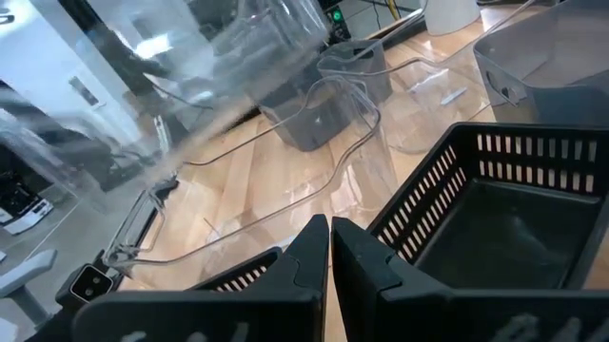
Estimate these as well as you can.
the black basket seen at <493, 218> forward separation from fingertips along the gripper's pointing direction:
11.5 centimetres.
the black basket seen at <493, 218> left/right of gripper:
Right.
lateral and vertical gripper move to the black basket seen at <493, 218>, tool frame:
Right 13.6 centimetres; down 6.0 centimetres.
